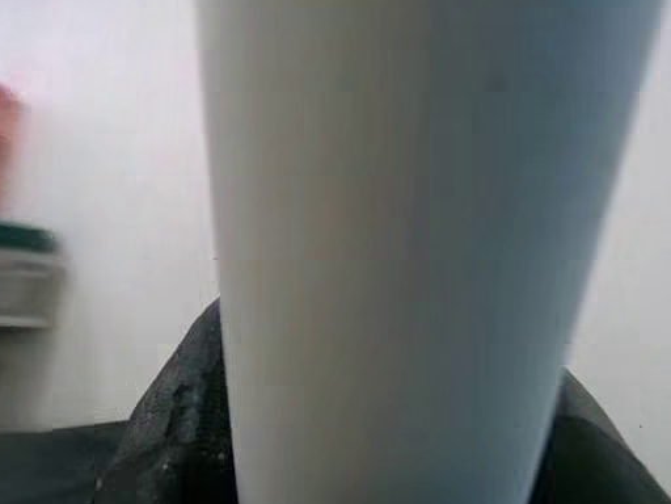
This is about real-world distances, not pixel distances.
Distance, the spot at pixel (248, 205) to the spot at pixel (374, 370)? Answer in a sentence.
The segment joining the spot at pixel (248, 205) and the spot at pixel (374, 370) has a length of 2.5 cm.
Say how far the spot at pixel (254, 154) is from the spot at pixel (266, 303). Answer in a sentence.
From the spot at pixel (254, 154) to the spot at pixel (266, 303) it is 1.8 cm.
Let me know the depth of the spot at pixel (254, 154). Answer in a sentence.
The camera sees the spot at pixel (254, 154) at a depth of 6.1 cm.
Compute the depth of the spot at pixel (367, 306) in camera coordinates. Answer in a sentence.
Measured from the camera, the spot at pixel (367, 306) is 6.1 cm away.
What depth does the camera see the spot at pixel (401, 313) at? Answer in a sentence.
The spot at pixel (401, 313) lies at roughly 6.1 cm from the camera.
